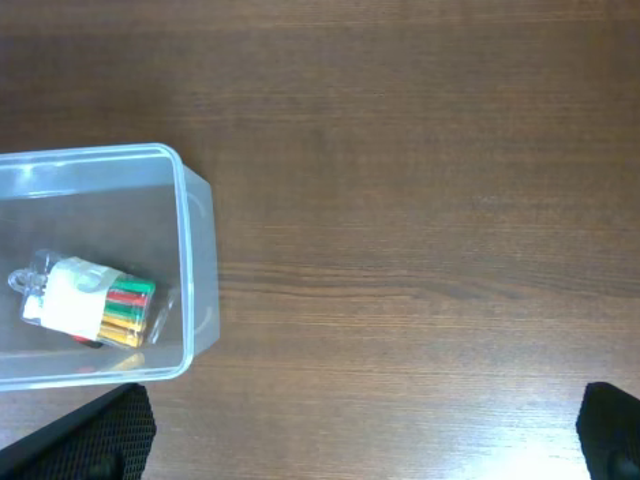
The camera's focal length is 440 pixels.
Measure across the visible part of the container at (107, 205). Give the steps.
Actual size: about 18.7 cm
Edge pixels: (60, 150), (75, 384)
Size in pixels = sqrt((75 - 60)^2 + (384 - 150)^2) = 234 px
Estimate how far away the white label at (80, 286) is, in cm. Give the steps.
Actual size: about 6.6 cm
Edge pixels: (66, 332), (88, 262)
Size in pixels = sqrt((88 - 66)^2 + (332 - 262)^2) = 73 px
Depth = focal length * actual size / size in pixels = 440 * 6.6 / 73 = 39.8 cm
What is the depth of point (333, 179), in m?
0.444
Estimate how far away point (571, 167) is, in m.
0.435
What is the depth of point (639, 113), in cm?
43.5
